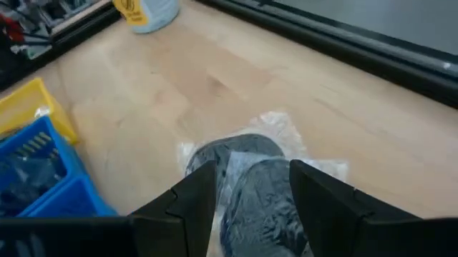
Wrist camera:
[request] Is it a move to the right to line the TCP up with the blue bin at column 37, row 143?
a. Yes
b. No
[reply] b. No
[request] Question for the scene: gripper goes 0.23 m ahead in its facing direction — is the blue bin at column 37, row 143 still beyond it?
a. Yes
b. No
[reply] b. No
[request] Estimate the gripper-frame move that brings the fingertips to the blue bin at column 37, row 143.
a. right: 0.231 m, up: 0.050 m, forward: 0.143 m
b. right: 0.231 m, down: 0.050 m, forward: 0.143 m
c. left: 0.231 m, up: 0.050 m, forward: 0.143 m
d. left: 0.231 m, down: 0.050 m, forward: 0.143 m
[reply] d. left: 0.231 m, down: 0.050 m, forward: 0.143 m
